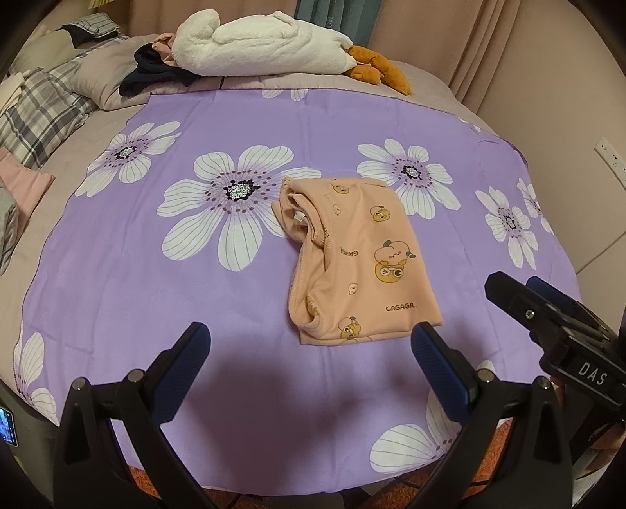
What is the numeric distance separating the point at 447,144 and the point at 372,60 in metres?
0.40

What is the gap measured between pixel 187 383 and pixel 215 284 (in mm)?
170

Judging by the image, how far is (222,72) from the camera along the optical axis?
0.45 m

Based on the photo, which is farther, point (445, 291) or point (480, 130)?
point (480, 130)

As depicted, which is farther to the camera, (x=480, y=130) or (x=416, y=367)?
(x=480, y=130)

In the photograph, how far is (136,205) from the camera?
0.28m

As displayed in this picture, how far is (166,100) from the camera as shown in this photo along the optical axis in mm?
470

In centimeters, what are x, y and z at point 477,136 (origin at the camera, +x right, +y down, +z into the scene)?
(52.0, -38.1, 56.5)

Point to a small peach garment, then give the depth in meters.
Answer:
(357,259), 0.268 meters

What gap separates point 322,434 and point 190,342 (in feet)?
0.54

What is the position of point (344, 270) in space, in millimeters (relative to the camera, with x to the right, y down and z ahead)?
(33, 15, 254)

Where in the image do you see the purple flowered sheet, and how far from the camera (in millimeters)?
(157, 282), 227 millimeters

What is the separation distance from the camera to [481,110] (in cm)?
113.7

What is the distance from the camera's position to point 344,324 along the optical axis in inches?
8.81

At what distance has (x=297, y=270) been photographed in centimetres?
22.2

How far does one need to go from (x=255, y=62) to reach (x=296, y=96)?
14.8cm

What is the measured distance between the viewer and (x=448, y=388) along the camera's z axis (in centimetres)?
7.1

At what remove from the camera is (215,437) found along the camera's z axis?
0.15 meters

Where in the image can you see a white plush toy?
(258, 42)

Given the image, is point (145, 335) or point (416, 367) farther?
point (416, 367)
